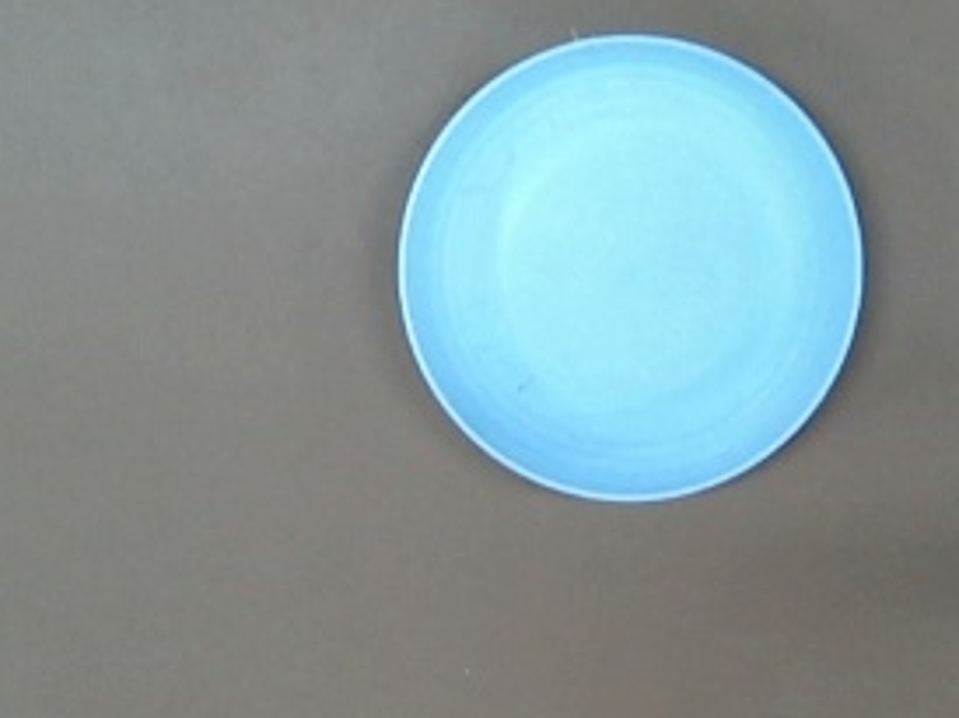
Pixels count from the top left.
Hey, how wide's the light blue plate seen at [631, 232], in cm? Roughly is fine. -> It's about 20 cm across.
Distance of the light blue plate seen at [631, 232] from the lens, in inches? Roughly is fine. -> It's 24 in away.
